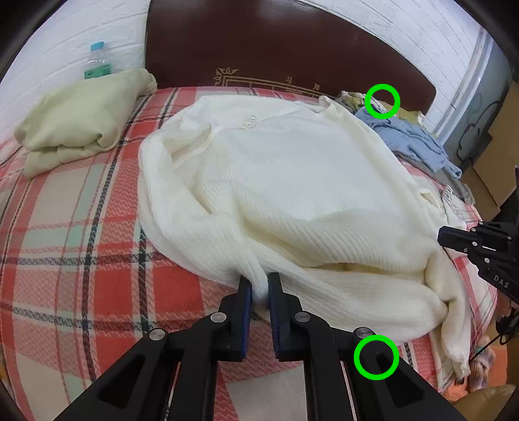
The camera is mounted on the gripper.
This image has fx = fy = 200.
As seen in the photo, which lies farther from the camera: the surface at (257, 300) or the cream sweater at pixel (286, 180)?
the cream sweater at pixel (286, 180)

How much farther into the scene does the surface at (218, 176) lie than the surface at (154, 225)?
about 1.4 in

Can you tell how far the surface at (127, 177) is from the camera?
about 6.1 in

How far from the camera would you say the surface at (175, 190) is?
about 5.1 in

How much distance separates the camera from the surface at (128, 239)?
about 4.9 in

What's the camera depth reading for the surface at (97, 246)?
about 4.5 in

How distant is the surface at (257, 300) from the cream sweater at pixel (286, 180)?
about 4.4 in

